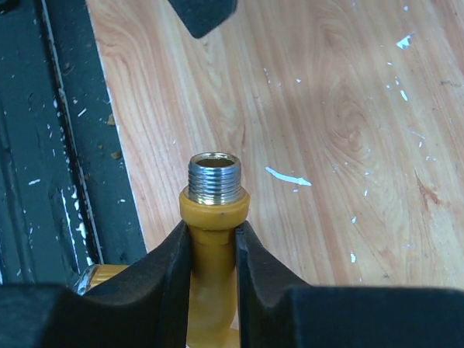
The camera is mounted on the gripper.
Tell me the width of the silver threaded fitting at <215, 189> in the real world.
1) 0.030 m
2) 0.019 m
2)
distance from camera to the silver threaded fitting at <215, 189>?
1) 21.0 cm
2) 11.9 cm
2)
